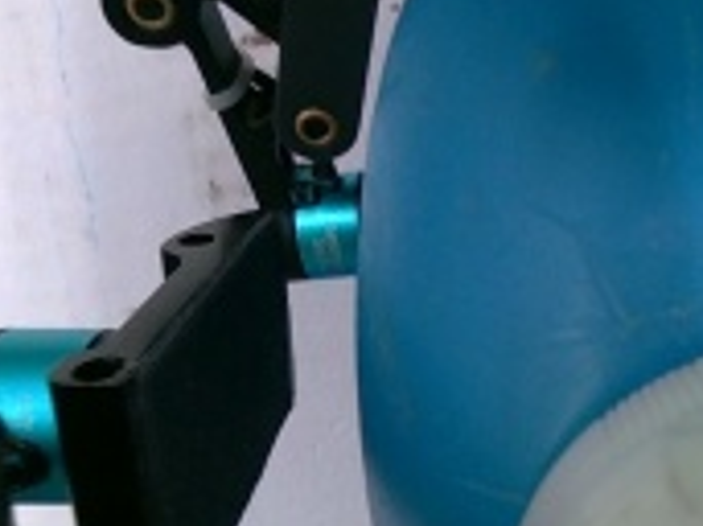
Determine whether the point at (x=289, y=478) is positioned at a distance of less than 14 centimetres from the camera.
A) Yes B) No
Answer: B
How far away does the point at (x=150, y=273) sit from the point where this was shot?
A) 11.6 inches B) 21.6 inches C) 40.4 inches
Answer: A
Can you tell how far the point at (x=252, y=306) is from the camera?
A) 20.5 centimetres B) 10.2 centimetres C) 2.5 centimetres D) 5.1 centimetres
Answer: B
